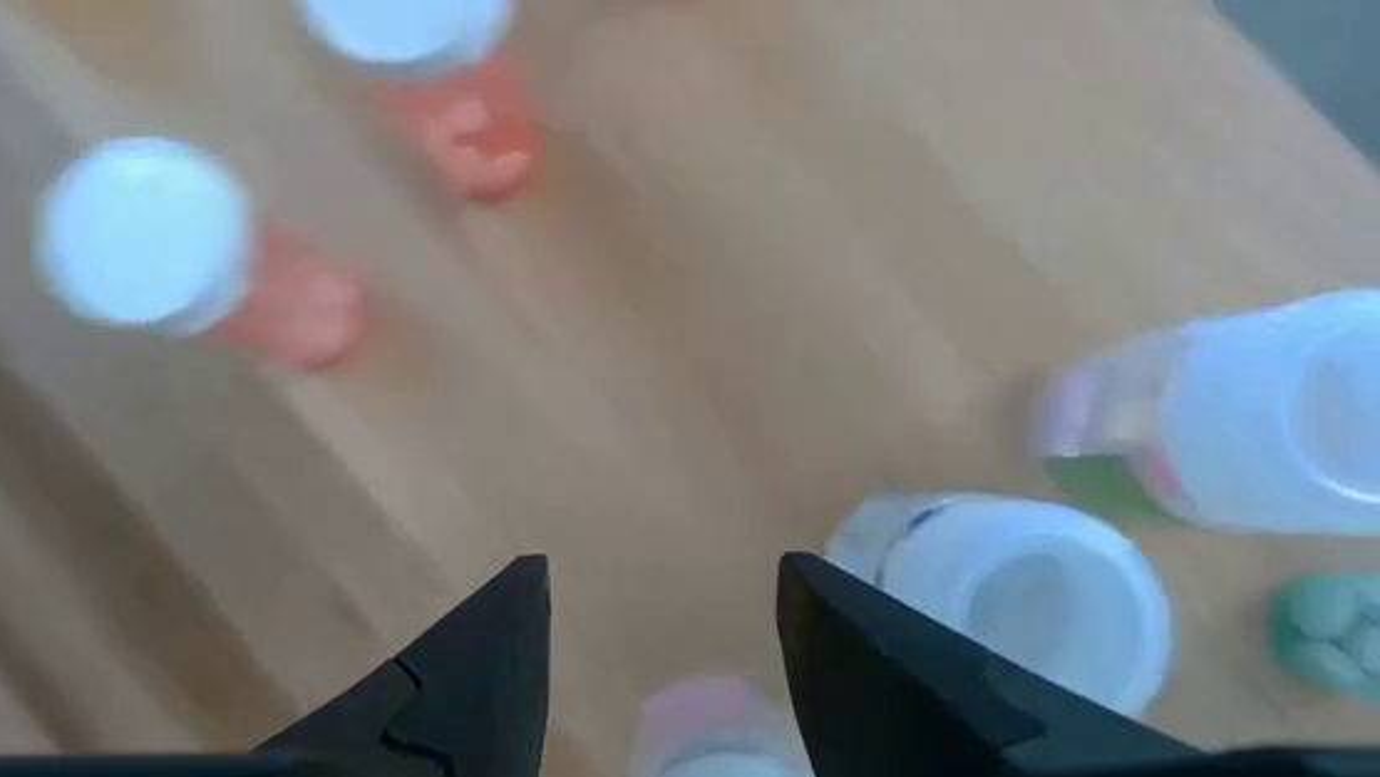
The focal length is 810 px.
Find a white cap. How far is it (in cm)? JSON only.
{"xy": [147, 224], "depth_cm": 10.7}
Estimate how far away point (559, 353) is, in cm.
16.6
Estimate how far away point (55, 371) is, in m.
0.323
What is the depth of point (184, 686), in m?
0.316
